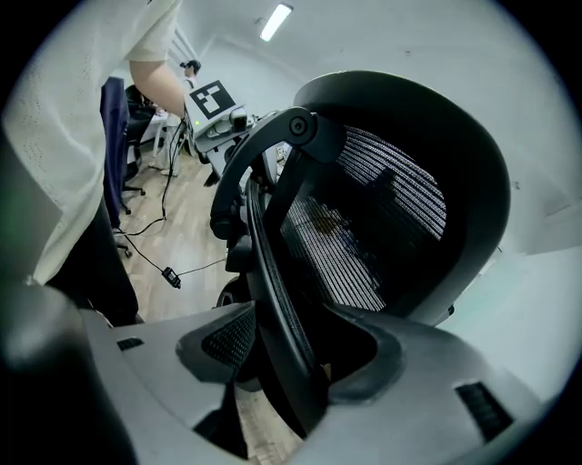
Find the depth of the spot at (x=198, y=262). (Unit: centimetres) 102.7 centimetres
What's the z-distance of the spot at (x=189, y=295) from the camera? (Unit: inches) 31.6 inches
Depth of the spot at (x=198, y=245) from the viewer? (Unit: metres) 1.136 metres
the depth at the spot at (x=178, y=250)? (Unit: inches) 38.9 inches
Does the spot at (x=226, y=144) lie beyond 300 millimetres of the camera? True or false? False
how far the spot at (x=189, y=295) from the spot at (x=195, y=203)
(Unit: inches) 45.6 inches
